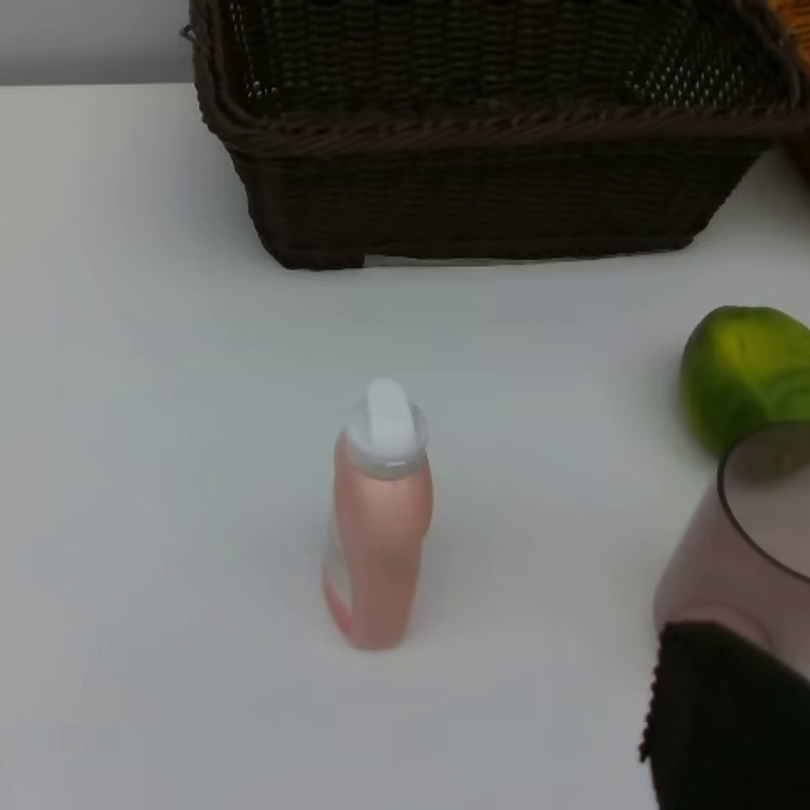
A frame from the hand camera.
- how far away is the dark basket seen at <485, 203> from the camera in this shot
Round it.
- 50cm.
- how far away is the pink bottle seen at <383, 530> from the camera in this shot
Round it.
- 34cm.
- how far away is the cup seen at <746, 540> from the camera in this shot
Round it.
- 33cm.
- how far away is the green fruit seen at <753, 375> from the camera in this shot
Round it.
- 43cm.
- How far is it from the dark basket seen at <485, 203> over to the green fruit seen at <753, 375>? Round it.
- 15cm.
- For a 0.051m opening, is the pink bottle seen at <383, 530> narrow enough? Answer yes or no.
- Yes.
